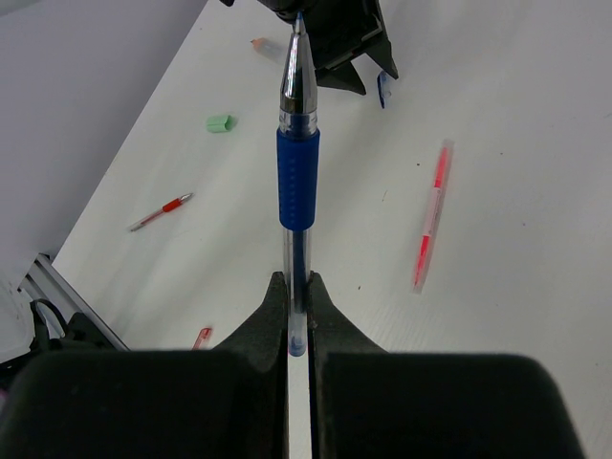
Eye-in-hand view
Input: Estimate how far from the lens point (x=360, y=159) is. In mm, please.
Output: 412
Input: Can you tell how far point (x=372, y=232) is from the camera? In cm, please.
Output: 37.4
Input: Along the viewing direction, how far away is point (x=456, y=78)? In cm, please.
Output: 38.8
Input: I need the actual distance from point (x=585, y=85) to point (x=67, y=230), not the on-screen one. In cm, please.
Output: 81.4
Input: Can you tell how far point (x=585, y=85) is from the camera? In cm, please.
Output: 32.3
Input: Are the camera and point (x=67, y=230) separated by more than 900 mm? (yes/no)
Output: No
